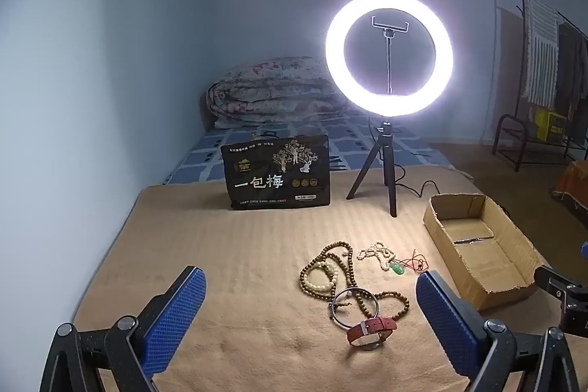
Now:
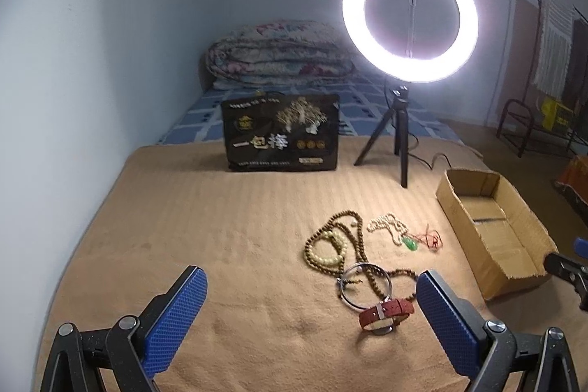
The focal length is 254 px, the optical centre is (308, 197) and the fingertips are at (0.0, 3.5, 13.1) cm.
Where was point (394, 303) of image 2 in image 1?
[377, 320]
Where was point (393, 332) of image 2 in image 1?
[380, 347]
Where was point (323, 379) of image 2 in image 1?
[317, 389]
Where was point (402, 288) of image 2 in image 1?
[389, 308]
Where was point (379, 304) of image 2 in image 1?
[363, 322]
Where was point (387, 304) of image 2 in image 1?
[371, 321]
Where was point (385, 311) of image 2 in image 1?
[368, 328]
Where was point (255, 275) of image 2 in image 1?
[256, 302]
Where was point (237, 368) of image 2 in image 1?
[241, 380]
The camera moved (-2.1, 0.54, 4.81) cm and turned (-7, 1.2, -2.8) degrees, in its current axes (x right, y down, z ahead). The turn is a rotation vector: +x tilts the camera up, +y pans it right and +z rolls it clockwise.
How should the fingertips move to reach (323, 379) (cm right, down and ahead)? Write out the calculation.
Same point in image 1: (317, 389)
Lens distortion: too large to triangulate
Estimated depth ≈ 22.1 cm
Right of the camera ≈ 1.6 cm
Down from the camera ≈ 19.5 cm
From the fingertips = (right, down, depth) − fingertips = (1.6, 19.5, 22.1) − (0.0, 3.5, 13.1) = (1.6, 16.0, 9.0) cm
Would the fingertips close on that exact spot? no
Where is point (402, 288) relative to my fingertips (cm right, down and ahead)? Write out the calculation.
Same point in image 1: (389, 308)
Lens distortion: noticeable, but triangulation still works here
Corrected for the turn = (389, 308) rotated by (7, -1.2, 2.8) degrees = (375, 276)
Disparity in x = 375 − 402 = -27 px
Pixels from centre = 375 − 308 = 67 px
Depth = (focal length × move right − pixels from centre × move ahead) ÷ disparity = (254 × (-2.1) − 67 × 4.81) ÷ (-27) = (-533.4 − 322.27) ÷ (-27) = -855.67 ÷ (-27) = 31.7 cm
Right of the camera ≈ 13.0 cm
Down from the camera ≈ 12.5 cm
From the fingertips = (right, down, depth) − fingertips = (13.0, 12.5, 31.7) − (0.0, 3.5, 13.1) = (13.0, 9.0, 18.6) cm
Would the fingertips close on that exact spot? no
